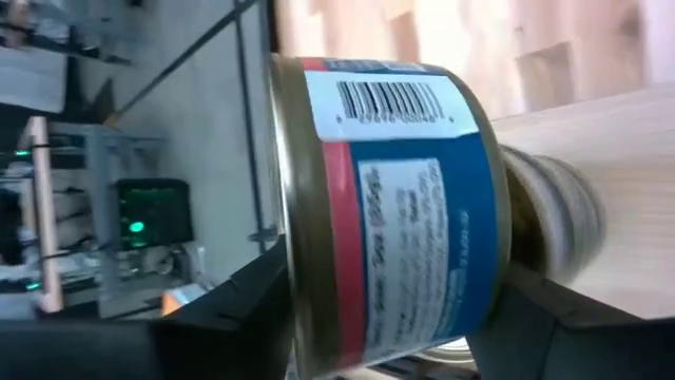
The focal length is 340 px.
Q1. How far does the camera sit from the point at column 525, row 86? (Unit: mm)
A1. 289 mm

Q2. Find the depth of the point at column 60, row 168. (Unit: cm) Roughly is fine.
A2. 255 cm

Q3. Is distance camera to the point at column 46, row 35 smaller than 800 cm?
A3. yes

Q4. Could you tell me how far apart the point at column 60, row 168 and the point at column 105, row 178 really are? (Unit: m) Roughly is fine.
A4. 0.33 m

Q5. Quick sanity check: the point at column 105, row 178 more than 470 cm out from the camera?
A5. no

